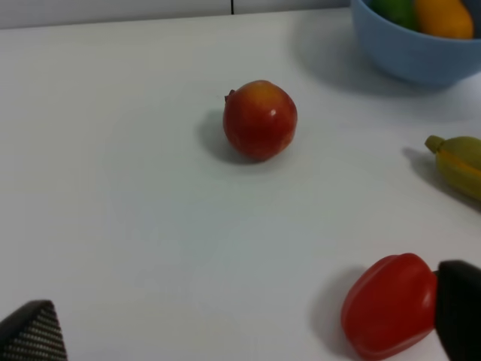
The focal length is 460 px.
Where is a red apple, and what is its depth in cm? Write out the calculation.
Position in the image: (259, 112)
Endpoints: (245, 85), (275, 154)
Size in pixels = √((275 - 245)² + (154 - 85)²) = 75 px
Real size ≈ 7.3 cm
Distance = focal length · real size / size in pixels = 460 · 7.3 / 75 = 44.8 cm
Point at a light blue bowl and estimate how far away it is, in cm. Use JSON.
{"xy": [418, 58], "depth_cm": 45.9}
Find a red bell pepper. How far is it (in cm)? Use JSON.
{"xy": [388, 311], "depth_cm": 30.8}
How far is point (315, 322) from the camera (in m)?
0.35
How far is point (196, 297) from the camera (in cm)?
36.6
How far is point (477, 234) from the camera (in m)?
0.41
